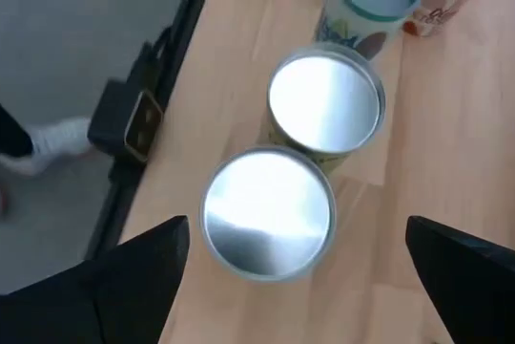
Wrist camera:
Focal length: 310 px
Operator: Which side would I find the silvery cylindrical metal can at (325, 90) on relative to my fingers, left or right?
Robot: right
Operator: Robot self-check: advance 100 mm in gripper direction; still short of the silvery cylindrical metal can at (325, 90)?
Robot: no
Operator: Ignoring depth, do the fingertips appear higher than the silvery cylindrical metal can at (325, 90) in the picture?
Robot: no
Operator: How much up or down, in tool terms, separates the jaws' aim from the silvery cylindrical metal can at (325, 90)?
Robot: up 39 mm
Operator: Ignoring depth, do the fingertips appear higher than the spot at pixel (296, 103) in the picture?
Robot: no
